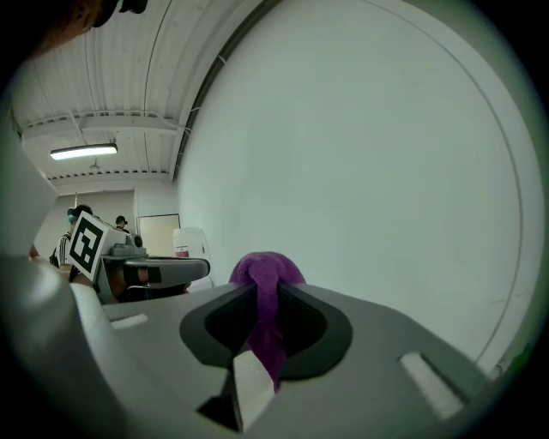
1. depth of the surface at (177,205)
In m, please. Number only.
3.028
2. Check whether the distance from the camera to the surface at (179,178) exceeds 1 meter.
Yes.
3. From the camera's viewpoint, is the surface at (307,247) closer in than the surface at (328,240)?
No.
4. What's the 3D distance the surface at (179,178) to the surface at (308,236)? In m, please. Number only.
3.188
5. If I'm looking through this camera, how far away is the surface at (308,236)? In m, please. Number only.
0.343
